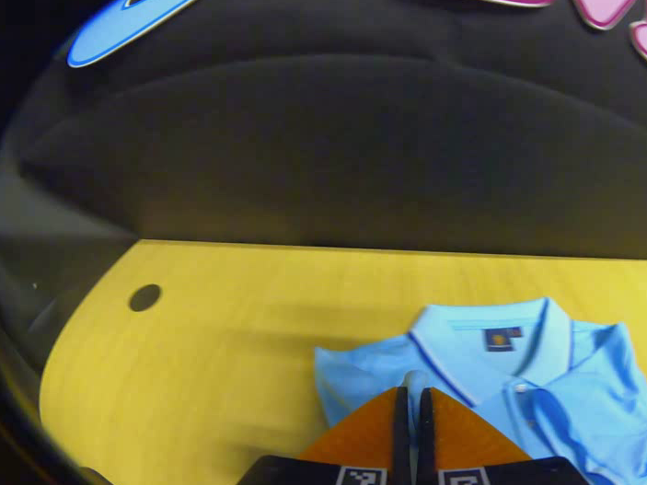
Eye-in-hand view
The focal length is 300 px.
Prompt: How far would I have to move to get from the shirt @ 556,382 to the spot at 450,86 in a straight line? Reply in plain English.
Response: From the shirt @ 556,382 to the spot at 450,86 it is 28.5 centimetres.

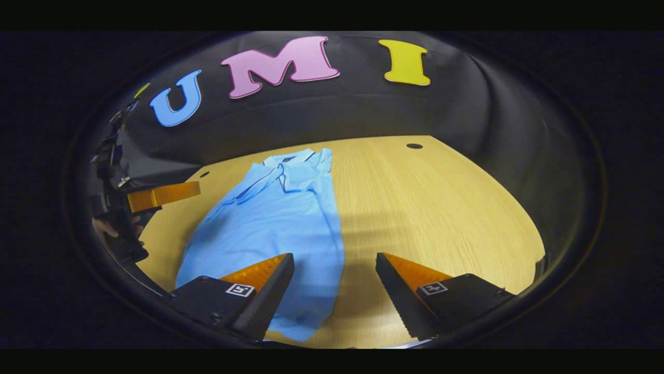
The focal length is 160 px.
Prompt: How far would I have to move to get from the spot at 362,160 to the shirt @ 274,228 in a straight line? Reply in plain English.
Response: From the spot at 362,160 to the shirt @ 274,228 it is 31.0 centimetres.

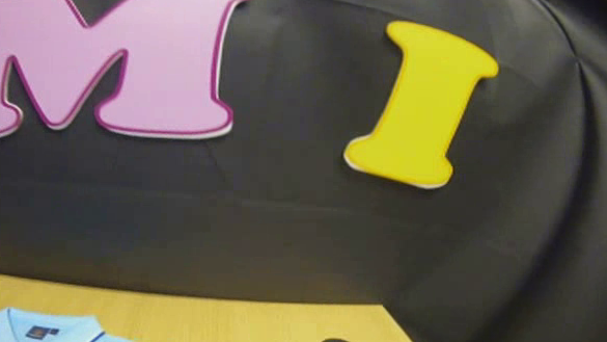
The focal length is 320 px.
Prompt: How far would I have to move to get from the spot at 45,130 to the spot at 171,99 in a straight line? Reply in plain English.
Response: From the spot at 45,130 to the spot at 171,99 it is 16.8 centimetres.

